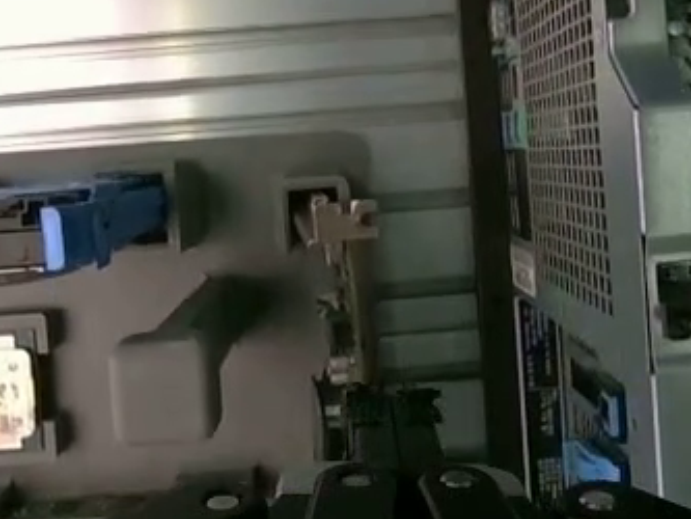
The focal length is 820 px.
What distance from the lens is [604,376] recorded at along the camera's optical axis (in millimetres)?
245

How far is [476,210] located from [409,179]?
34mm

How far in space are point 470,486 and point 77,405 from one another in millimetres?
297

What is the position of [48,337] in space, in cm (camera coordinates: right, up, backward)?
(-12.8, -3.3, -35.7)

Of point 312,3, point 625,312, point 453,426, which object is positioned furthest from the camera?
point 453,426

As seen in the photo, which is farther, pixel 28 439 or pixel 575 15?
pixel 28 439

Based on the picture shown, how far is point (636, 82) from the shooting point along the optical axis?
20.5 cm

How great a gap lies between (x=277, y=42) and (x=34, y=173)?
0.403 ft

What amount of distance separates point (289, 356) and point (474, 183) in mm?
113

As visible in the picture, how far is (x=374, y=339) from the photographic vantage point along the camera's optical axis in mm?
364

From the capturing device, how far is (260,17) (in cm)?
35.7

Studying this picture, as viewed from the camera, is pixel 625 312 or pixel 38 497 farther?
pixel 38 497

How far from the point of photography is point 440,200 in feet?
1.21

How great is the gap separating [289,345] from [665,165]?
210mm

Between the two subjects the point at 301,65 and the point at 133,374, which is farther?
the point at 301,65

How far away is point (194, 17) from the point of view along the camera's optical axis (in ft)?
1.17

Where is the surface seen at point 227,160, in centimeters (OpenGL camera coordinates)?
(-5.3, 4.4, -36.2)

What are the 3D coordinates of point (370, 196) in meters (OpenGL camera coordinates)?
(0.011, 0.029, -0.368)

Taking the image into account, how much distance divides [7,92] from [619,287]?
0.911 feet

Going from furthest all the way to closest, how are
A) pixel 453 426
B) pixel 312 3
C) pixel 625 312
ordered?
pixel 453 426 > pixel 312 3 > pixel 625 312

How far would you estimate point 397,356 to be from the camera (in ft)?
1.24

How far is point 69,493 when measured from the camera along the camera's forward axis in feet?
1.24

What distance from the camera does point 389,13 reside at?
1.170ft
